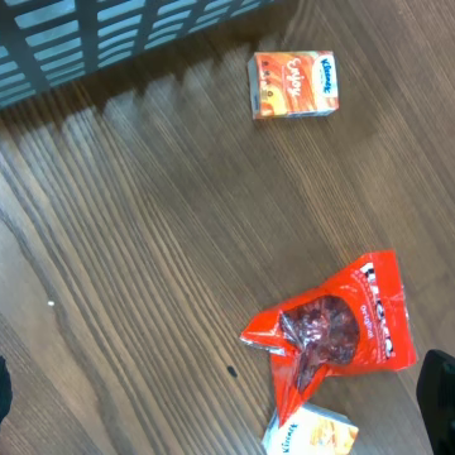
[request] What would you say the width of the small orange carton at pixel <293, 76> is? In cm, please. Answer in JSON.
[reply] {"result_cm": 5.4}
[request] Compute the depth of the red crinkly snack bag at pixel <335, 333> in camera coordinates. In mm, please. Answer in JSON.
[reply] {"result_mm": 343}
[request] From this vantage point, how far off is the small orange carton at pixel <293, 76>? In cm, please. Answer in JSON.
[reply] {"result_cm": 34.9}
